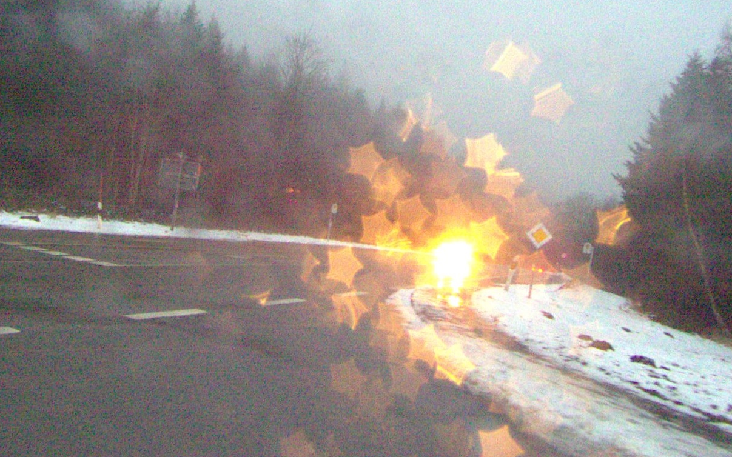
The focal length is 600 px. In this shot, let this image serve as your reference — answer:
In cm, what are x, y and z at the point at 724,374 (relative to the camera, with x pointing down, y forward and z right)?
(234, 1040, 596)

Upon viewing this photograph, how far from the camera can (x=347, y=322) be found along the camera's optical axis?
9491 millimetres

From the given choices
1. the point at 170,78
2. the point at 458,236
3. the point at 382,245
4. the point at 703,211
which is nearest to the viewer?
the point at 703,211

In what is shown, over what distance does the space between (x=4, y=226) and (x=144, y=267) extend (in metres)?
8.63

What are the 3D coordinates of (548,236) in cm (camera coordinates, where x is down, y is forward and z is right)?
(23, 1814, 540)

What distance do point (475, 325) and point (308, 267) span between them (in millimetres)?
8882

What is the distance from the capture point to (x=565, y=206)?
18099mm

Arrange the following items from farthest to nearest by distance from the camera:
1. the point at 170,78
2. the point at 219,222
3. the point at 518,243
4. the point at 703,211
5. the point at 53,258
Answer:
1. the point at 219,222
2. the point at 170,78
3. the point at 703,211
4. the point at 518,243
5. the point at 53,258

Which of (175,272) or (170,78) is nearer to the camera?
(175,272)

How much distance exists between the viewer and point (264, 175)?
5606cm

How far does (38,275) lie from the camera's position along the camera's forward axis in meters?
9.37

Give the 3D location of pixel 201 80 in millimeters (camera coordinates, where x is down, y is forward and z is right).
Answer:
(-7936, 32657, -9166)

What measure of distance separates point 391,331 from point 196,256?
345 inches

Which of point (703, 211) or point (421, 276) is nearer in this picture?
point (421, 276)

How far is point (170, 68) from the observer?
1198 inches

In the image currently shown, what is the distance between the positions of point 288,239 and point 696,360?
30816mm

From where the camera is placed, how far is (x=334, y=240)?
2129 inches

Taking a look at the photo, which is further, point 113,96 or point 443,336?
point 113,96

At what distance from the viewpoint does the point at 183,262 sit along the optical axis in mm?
14579

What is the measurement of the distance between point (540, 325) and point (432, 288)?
445cm

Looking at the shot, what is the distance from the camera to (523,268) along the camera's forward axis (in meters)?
18.4

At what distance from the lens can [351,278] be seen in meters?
17.0

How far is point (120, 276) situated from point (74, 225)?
13985mm
